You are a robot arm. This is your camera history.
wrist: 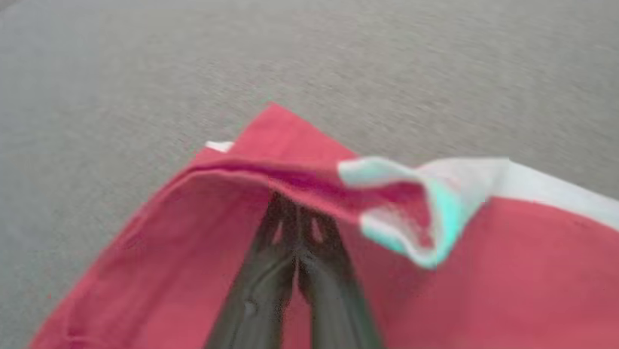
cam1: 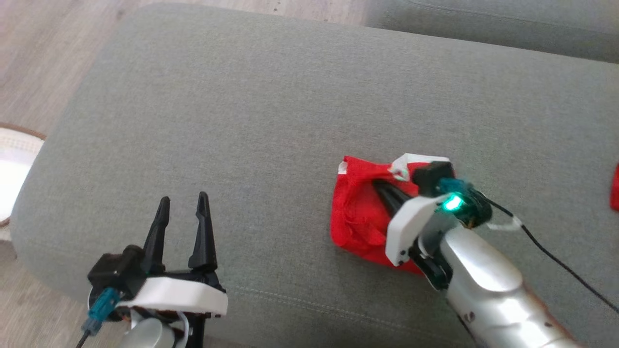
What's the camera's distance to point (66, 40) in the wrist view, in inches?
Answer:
11.7 inches
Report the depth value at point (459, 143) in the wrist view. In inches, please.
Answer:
6.7 inches
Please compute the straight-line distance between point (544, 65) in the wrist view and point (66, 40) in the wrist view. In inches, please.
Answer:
13.6 inches
